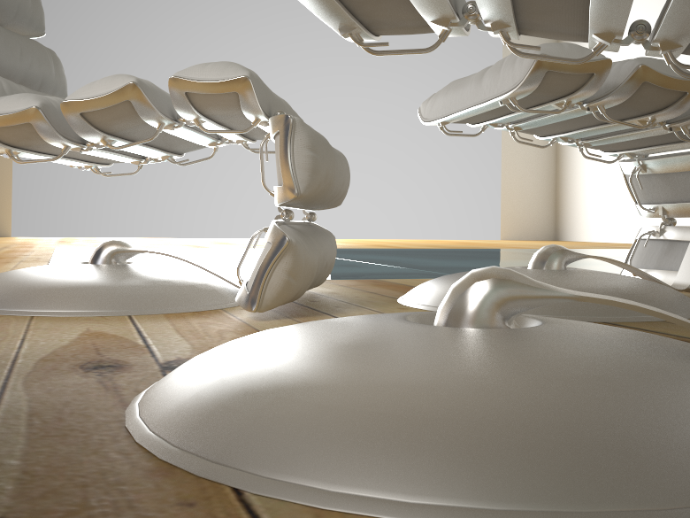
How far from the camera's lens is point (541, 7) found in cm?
70

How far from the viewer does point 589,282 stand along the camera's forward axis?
130cm

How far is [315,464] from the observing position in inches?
16.8

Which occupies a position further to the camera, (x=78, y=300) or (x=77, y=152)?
(x=77, y=152)

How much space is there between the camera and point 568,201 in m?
7.92

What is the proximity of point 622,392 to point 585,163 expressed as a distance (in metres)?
7.58

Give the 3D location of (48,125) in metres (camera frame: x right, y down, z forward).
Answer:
(-0.45, -0.20, 1.17)

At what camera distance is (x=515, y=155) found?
793 centimetres

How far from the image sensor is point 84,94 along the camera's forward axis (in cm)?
115

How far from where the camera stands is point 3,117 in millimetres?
1157

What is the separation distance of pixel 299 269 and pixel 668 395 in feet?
2.44

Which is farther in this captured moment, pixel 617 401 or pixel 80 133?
pixel 80 133

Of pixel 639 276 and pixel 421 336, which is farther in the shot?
pixel 639 276

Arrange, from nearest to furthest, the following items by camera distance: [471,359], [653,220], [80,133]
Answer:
[471,359] < [80,133] < [653,220]

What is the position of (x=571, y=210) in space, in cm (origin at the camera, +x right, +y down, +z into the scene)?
(228, -49, 788)

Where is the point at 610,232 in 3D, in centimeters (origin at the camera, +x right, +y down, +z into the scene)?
(248, -25, 731)

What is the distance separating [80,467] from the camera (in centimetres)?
46

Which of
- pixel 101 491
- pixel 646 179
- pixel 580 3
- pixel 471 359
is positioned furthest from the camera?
pixel 646 179

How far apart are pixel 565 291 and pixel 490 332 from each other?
8 centimetres

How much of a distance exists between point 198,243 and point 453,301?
4.63 metres

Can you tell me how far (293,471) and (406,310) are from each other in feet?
2.97

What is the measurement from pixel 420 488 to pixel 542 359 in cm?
16

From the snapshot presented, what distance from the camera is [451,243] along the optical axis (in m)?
6.35
